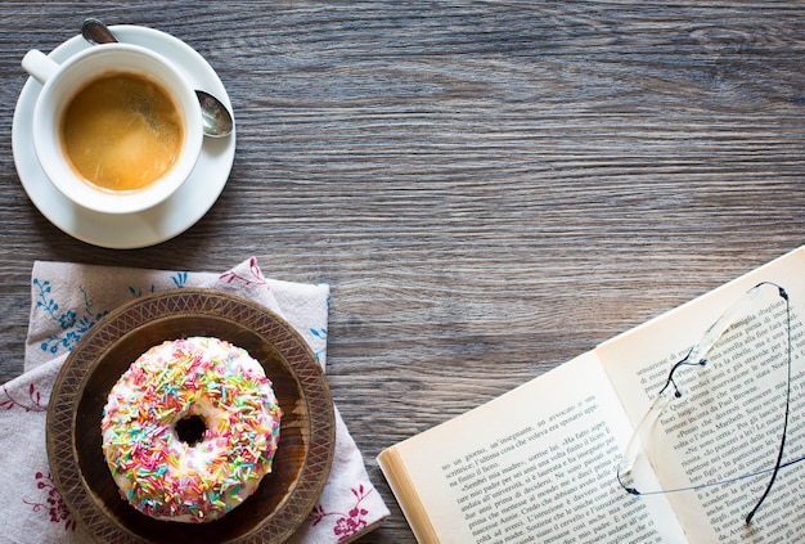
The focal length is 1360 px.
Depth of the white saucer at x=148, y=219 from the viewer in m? approx. 0.709 meters
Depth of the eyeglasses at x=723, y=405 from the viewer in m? approx. 0.745 meters
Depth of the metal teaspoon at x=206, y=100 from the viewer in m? approx. 0.714 meters
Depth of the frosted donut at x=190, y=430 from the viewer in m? approx. 0.714 meters
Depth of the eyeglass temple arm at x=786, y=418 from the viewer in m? approx. 0.747 meters
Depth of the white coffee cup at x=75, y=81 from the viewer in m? approx. 0.692 meters
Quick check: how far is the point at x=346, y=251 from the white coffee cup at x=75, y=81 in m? approx. 0.166 meters
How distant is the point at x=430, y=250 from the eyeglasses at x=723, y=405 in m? approx. 0.181 meters
